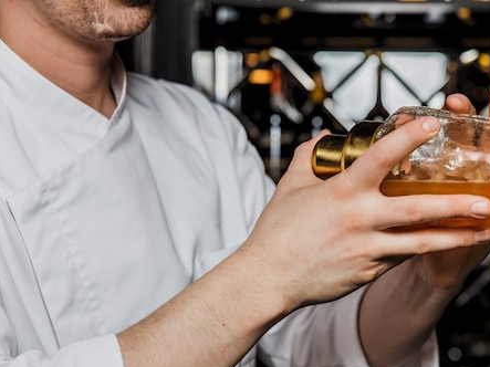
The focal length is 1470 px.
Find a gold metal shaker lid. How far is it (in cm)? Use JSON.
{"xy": [343, 148], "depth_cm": 121.2}
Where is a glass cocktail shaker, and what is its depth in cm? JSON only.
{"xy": [480, 166], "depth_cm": 116.4}
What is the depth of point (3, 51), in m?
1.478
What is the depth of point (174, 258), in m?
1.593
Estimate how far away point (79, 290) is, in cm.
146.8
